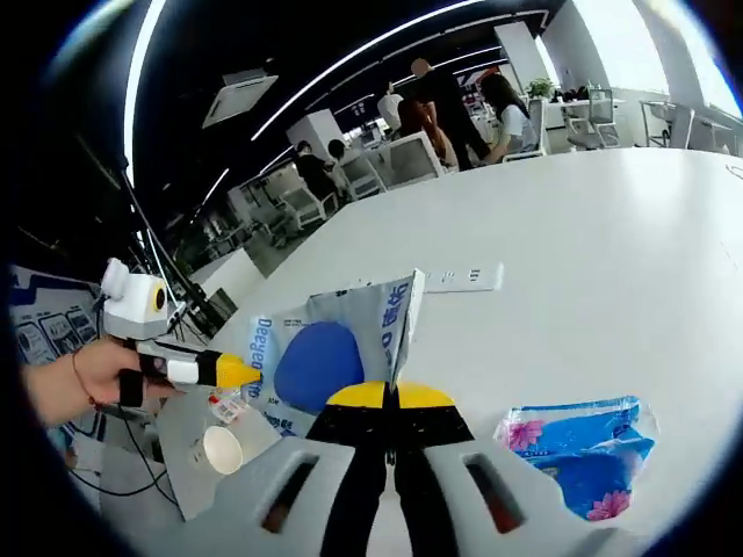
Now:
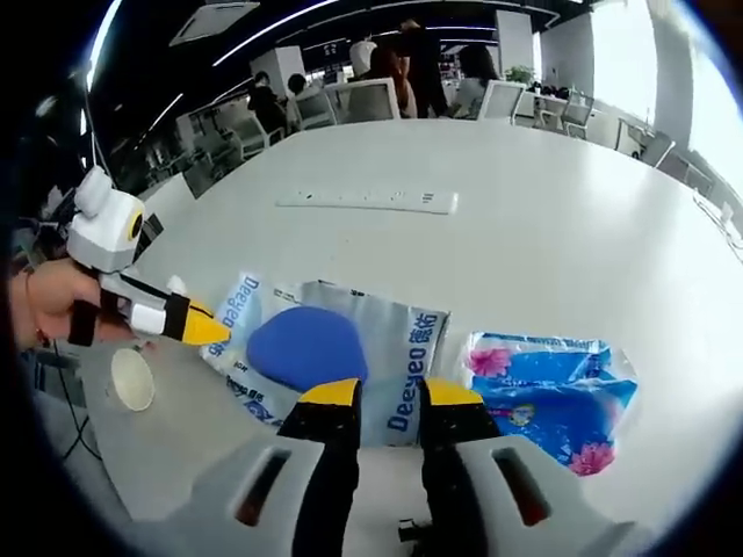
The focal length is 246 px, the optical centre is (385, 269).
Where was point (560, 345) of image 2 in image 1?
[591, 407]
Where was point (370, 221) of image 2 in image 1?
[426, 306]
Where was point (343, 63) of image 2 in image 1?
[375, 118]
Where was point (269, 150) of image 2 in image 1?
[324, 224]
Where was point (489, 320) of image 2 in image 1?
[530, 397]
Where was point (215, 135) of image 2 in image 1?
[269, 205]
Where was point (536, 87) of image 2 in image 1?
[558, 96]
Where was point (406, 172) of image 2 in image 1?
[454, 244]
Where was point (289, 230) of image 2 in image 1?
hidden
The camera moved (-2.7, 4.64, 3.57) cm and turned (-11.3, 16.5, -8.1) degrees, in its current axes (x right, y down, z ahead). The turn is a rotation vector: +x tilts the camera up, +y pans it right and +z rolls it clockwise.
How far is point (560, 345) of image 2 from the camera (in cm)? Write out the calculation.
Match in image 1: (591, 407)
Lens distortion: too large to triangulate
Depth ≈ 15.3 cm
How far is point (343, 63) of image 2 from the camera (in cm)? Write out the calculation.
Match in image 1: (375, 118)
Lens distortion: too large to triangulate
Depth ≈ 247.5 cm
